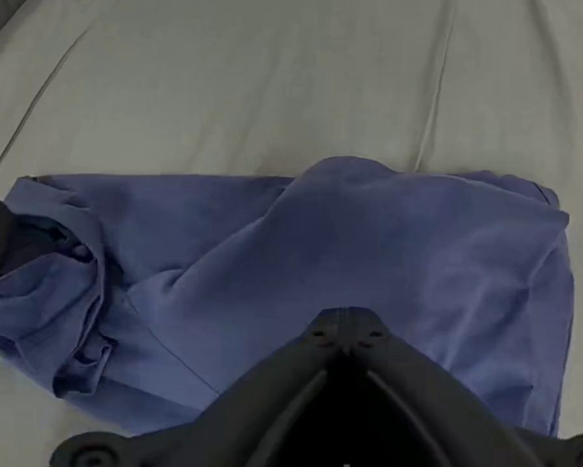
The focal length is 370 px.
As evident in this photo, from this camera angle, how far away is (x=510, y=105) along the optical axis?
21.7 cm

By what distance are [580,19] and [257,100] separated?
30.9cm

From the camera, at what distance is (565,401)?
15.1cm

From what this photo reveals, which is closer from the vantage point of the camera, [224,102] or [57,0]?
[224,102]

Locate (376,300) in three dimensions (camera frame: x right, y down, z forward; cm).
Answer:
(3.7, 3.1, 16.1)

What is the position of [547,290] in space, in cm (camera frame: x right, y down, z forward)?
(12.4, 3.4, 15.2)

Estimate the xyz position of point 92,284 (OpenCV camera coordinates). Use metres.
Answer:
(-0.147, 0.042, 0.250)

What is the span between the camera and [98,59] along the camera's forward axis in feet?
1.295

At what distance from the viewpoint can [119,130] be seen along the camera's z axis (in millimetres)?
321

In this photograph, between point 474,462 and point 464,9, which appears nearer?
point 474,462

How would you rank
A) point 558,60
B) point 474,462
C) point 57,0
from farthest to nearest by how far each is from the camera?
point 57,0 > point 558,60 > point 474,462

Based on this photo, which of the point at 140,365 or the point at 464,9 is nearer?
the point at 140,365

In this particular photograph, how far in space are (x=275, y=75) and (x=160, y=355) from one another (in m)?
0.230

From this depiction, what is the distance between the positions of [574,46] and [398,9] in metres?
0.167

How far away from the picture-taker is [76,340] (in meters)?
0.231

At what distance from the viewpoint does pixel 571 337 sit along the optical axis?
15.1cm

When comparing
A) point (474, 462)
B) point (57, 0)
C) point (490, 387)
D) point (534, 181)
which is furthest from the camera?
point (57, 0)

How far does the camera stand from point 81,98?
0.369 metres

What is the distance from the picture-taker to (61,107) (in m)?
0.377

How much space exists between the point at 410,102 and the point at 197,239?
177 mm

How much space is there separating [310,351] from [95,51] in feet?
1.605

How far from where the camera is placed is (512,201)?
0.158 meters

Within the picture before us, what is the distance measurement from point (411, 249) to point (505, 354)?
6.9 centimetres
